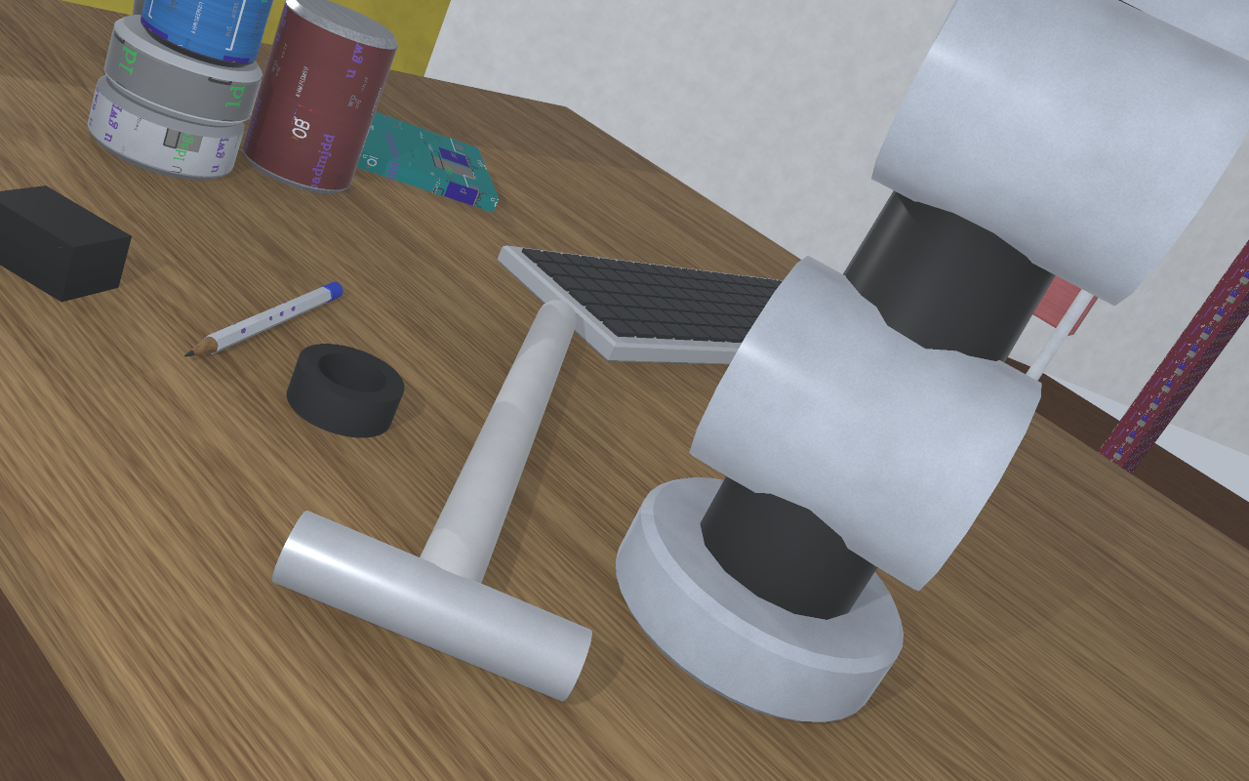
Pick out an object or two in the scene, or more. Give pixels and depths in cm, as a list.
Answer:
- keyboard (646, 305): 75.4 cm

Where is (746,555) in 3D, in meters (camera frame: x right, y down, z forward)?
(0.050, 0.067, 0.438)

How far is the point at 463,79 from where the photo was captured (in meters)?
3.936

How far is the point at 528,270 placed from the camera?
2.393 feet

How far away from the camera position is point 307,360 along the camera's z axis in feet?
1.582

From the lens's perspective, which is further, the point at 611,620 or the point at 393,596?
the point at 611,620

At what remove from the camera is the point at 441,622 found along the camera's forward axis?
0.369 meters

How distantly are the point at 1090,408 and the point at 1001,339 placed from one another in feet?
14.609

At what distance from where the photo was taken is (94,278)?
486 millimetres

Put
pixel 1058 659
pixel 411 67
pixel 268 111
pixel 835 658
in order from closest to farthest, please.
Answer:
pixel 835 658, pixel 1058 659, pixel 268 111, pixel 411 67

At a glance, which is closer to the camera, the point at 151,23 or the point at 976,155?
the point at 976,155

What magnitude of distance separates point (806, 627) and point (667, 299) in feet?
1.279

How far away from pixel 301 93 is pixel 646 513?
1.279ft

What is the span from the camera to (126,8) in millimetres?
1158

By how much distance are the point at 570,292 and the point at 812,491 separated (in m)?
0.339

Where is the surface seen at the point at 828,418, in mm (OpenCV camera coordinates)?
(76, 10, 400)

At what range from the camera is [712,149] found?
413.8 centimetres

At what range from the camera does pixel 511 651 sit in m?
0.372
